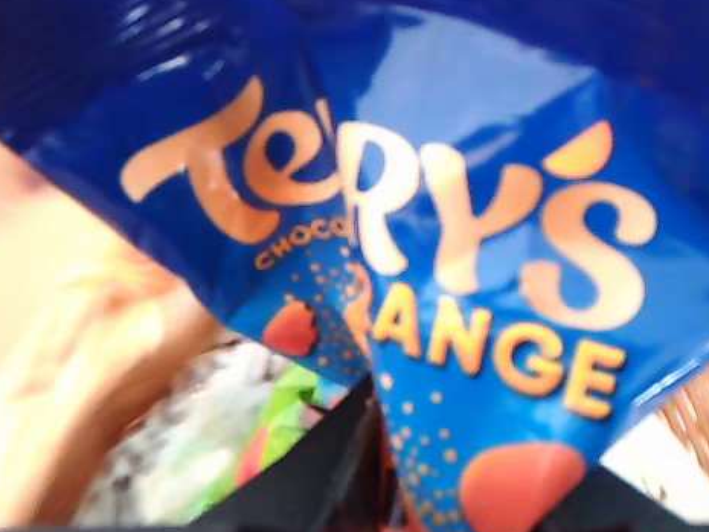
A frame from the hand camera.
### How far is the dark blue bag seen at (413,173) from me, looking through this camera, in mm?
79

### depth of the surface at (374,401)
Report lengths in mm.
116

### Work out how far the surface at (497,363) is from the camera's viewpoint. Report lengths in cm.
7.9

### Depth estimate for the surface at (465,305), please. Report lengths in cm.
8.0

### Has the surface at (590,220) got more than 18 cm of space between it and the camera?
No

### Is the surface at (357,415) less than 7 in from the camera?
Yes

